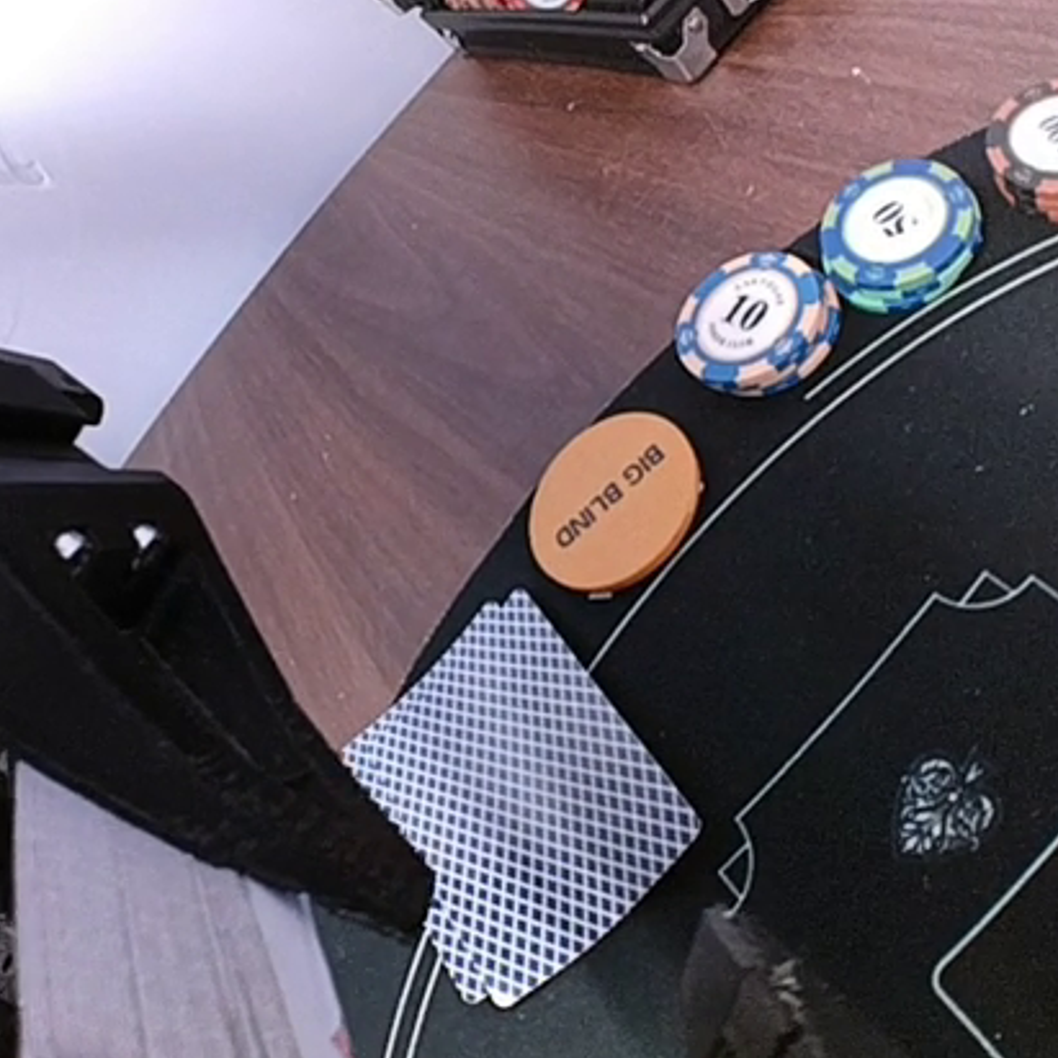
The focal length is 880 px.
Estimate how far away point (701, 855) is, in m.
0.157
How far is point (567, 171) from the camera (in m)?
0.307
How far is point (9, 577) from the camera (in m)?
0.083
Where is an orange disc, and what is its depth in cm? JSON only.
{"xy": [616, 503], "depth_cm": 21.1}
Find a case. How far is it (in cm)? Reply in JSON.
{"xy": [668, 9], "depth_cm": 25.8}
